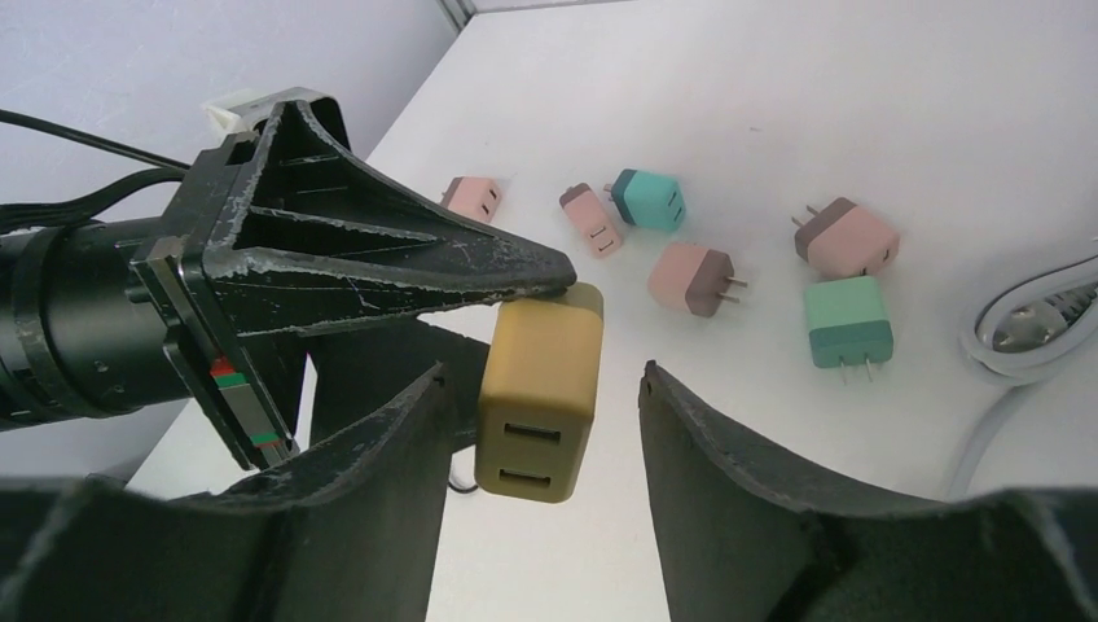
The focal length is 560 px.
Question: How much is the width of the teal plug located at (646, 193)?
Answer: About 3.9 cm

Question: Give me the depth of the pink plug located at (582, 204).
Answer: About 42.3 cm

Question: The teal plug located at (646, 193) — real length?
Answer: About 5.6 cm

